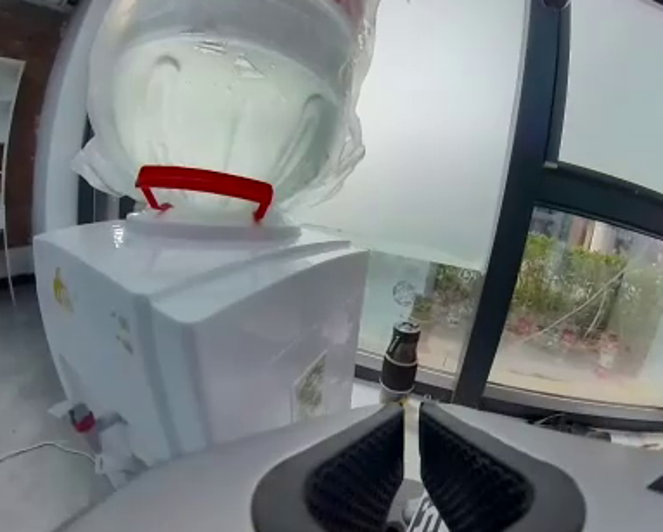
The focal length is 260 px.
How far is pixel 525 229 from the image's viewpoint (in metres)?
0.482

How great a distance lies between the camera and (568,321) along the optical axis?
542mm

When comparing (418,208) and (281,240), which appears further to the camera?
(418,208)

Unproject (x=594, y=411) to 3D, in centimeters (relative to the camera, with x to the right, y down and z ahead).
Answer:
(80.7, 48.7, 49.2)

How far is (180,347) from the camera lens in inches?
4.40

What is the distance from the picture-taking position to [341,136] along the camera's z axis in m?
0.265

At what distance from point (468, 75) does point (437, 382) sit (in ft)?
2.905

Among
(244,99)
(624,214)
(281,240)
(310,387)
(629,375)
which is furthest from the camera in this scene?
(629,375)

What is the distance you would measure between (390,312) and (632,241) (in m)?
0.773

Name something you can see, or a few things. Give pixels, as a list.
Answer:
- plastic-wrapped water bottle (260, 52)

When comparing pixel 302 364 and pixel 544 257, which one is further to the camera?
pixel 544 257

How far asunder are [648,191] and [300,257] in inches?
31.82

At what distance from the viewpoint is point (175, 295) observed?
12.6cm

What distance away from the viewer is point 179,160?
0.194 metres

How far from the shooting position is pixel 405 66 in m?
0.617

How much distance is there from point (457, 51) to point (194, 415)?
2.865 ft

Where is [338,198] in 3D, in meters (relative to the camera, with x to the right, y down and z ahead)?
(0.016, -0.200, 0.777)

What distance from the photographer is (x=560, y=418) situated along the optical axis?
53.8 cm
